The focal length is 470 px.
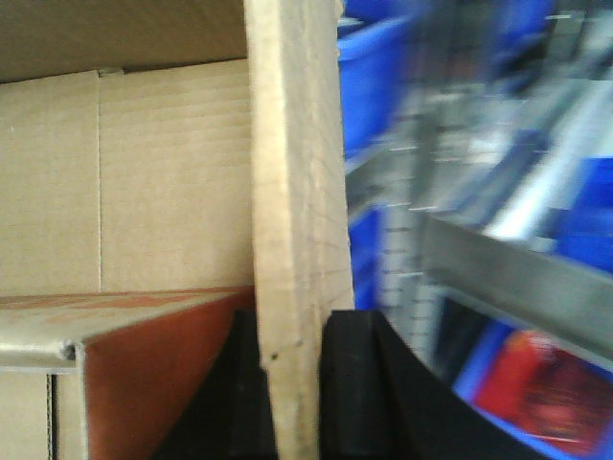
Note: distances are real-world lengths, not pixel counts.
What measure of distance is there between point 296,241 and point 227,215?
0.21 meters

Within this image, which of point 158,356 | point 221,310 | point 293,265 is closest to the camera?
point 293,265

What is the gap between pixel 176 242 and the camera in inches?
11.23

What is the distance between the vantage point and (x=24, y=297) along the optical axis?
285 millimetres

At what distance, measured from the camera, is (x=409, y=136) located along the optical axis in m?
0.59

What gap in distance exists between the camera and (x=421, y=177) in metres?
0.60

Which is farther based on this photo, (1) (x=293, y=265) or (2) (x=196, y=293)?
(2) (x=196, y=293)

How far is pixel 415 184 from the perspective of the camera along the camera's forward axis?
60.9 centimetres

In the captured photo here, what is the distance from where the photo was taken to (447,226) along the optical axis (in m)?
0.57

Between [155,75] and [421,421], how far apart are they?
0.27 m

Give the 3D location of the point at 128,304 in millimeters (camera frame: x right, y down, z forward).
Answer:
(-70, 36, 190)

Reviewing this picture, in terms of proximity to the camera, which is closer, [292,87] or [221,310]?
[292,87]

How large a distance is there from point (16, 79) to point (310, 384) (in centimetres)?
31.9

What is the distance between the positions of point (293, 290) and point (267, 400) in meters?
0.02

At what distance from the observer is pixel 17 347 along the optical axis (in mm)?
113

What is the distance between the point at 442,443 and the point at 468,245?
519 mm

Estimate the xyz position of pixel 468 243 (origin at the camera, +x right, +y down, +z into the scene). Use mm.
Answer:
(190, 35, 554)

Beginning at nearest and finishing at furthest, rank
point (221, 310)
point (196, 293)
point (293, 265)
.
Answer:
1. point (293, 265)
2. point (221, 310)
3. point (196, 293)

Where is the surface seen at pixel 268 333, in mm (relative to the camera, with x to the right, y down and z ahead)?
(-6, 19, 76)

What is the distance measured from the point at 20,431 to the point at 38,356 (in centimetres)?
21.1

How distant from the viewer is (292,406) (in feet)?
0.25

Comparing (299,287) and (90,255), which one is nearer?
(299,287)

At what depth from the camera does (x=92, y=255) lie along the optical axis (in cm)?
29.7
